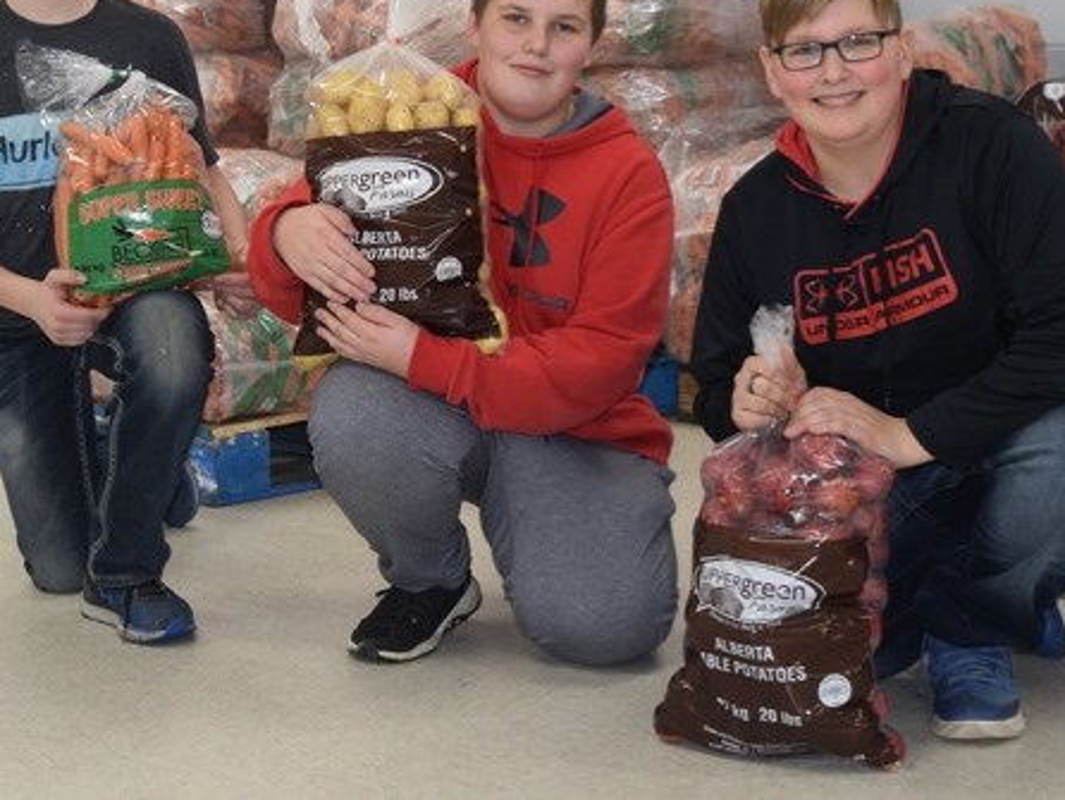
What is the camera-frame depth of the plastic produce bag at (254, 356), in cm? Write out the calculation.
Edge pixels: (213, 300), (213, 425)
Physical size across the line of sight ~ 24.3 cm
Apparent size = 425 - 300 = 125 px
Focal length ~ 2070 px
Distance from the camera = focal length * physical size / apparent size = 2070 * 24.3 / 125 = 402.4 cm
